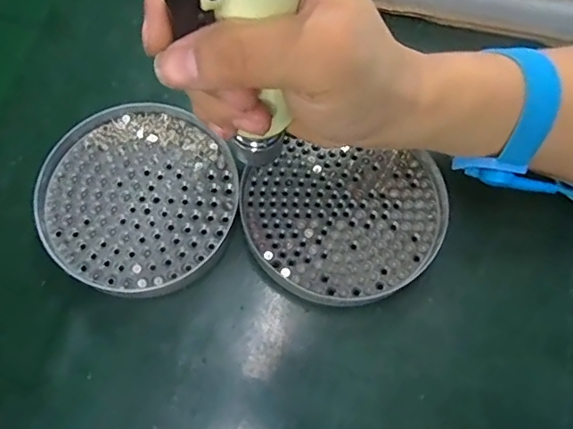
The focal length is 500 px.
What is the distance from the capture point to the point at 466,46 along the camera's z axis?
362 mm

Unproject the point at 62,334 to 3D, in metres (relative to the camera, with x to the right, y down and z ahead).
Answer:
(-0.125, 0.067, 0.271)

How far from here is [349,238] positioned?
0.289 metres

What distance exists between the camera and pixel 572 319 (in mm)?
288

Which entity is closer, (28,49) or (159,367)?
(159,367)

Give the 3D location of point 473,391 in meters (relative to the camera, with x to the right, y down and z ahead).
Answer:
(0.098, 0.093, 0.272)

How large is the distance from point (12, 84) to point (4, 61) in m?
0.022

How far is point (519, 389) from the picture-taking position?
0.273 m

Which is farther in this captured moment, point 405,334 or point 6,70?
point 6,70

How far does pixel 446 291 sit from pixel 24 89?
295 mm

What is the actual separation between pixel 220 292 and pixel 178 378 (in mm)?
51

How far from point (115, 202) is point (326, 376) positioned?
155 millimetres

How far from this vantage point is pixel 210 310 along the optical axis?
278 mm

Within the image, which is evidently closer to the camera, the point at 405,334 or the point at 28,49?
the point at 405,334

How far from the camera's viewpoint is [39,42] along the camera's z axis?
13.28 inches

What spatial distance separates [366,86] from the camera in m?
0.189

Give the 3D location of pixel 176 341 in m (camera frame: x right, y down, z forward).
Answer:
(-0.060, 0.069, 0.270)

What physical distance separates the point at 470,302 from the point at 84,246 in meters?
0.221

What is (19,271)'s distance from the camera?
278mm

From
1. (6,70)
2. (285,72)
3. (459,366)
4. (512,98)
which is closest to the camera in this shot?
(285,72)

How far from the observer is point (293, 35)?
0.171 metres

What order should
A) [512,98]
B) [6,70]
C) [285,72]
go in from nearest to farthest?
[285,72] → [512,98] → [6,70]

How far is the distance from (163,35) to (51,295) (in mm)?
172
